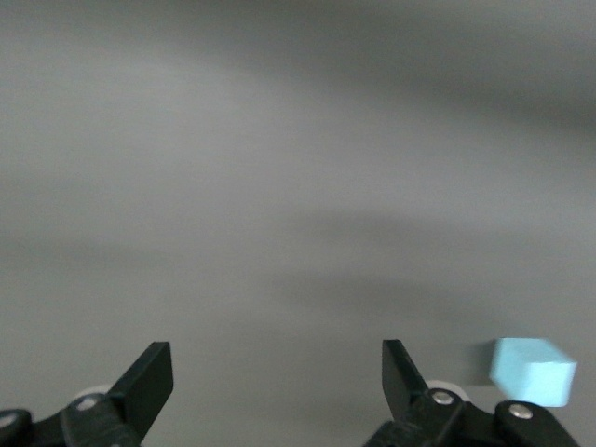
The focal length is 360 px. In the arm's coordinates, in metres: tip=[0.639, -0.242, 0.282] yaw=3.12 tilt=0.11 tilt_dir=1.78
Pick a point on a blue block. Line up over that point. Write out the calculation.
Blue block: at (533, 372)
Where the gripper would land: (286, 231)
Offset right in the picture ≈ 0.294 m
Offset up in the picture ≈ -0.167 m
Picture right, in the arm's axes = (cos(yaw), sin(yaw)) = (cos(3.12), sin(3.12)) = (-1.000, 0.022)
Picture up, in the arm's axes = (-sin(yaw), cos(yaw)) = (-0.022, -1.000)
Move = offset right × picture right + offset up × picture up = 0.294 × (-1.000, 0.022) + (-0.167) × (-0.022, -1.000) = (-0.290, 0.173) m
New position = tip + move = (0.639, -0.242) + (-0.290, 0.173) = (0.349, -0.069) m
Distance to move = √((-0.290)² + 0.173²) = 0.338 m
Already lined up (within 0.02 m)? 0.338 ≥ 0.02, so no
